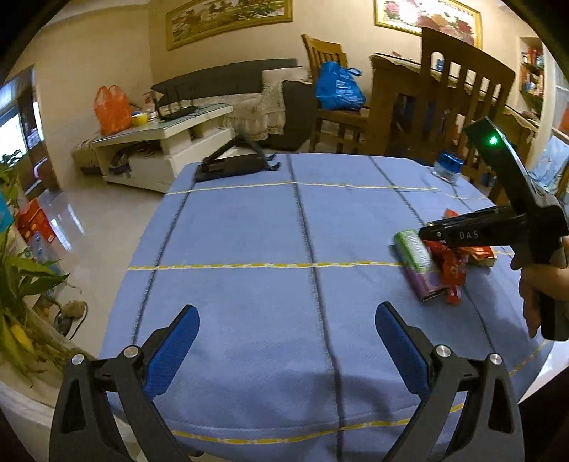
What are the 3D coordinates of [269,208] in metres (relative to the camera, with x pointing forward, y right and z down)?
(0.280, -0.021, -0.049)

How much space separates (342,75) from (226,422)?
5.068 ft

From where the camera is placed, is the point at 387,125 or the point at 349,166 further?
the point at 387,125

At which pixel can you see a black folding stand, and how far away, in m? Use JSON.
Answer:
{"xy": [231, 164], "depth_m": 0.364}

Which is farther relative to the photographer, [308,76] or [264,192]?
[308,76]

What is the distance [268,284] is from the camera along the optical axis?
0.196 m

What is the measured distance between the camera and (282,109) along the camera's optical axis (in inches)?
54.70

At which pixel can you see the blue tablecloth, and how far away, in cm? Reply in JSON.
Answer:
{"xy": [249, 230], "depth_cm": 25.0}

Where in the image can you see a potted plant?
[21, 284]

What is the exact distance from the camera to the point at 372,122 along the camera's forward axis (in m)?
0.746

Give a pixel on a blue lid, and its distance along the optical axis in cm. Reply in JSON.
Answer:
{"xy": [447, 167], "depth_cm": 34.1}

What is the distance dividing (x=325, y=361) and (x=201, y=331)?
101mm

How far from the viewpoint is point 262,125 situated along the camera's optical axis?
149.3cm

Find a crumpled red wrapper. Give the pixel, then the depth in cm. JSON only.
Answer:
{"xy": [450, 270], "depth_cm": 16.9}

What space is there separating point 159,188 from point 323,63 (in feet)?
4.229

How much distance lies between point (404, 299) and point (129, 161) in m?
1.656

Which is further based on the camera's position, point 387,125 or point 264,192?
point 387,125

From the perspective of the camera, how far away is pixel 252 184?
0.326m

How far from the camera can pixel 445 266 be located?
0.567 ft

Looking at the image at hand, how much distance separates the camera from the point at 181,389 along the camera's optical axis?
0.403ft

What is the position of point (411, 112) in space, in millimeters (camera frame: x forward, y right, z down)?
(732, 572, -606)

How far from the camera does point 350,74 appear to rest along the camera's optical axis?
103.2 cm
